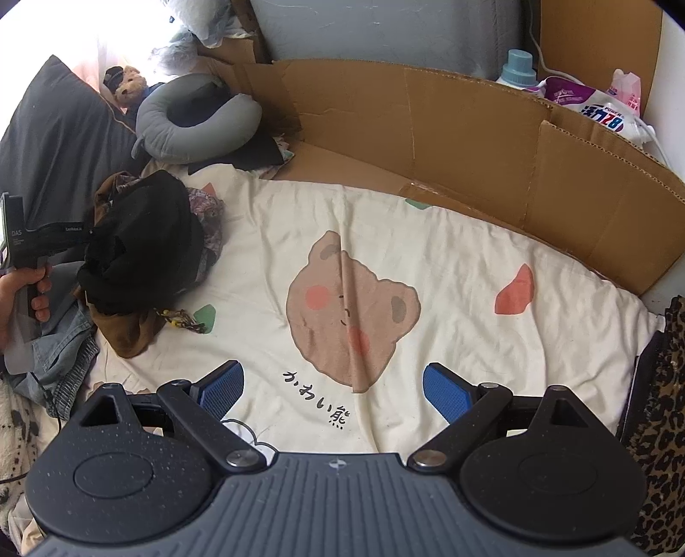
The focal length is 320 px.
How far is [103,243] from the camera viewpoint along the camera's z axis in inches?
15.24

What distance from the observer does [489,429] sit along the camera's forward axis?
6.9 centimetres

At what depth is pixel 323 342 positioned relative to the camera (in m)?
0.40

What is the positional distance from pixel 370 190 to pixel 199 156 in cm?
35.0

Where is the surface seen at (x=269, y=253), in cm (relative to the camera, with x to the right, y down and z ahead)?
(-10.9, -5.9, 48.6)

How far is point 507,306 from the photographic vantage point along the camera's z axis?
0.36 metres

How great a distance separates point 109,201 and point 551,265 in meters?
0.77

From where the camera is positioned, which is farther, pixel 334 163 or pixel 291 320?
pixel 334 163

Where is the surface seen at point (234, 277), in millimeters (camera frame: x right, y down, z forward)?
(-163, -22, 481)

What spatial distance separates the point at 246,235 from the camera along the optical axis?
517 mm

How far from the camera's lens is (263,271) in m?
0.47

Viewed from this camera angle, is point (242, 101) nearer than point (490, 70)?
No

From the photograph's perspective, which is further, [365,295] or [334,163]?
[334,163]

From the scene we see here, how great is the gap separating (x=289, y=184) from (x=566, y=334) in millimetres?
511

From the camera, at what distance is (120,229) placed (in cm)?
37.9

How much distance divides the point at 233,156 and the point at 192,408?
0.62m

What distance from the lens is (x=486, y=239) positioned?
0.41 metres

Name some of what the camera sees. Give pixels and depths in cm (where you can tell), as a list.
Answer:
- cream bear-print sheet [355,296]: 41.9 cm
- leopard-print cloth [659,429]
